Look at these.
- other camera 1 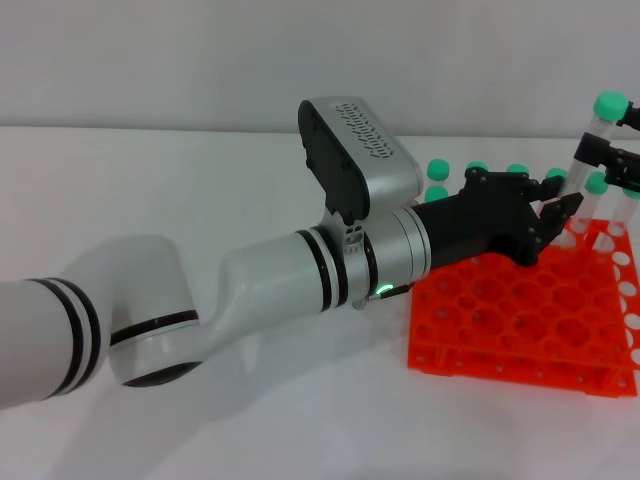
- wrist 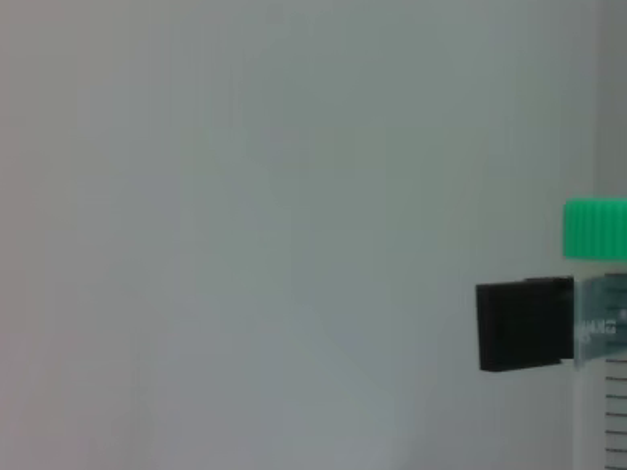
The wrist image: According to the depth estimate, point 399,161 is 75.6 centimeters from the camera.
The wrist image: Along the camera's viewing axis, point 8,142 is 44.9 centimeters out.
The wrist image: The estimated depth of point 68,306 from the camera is 48.6 centimeters.
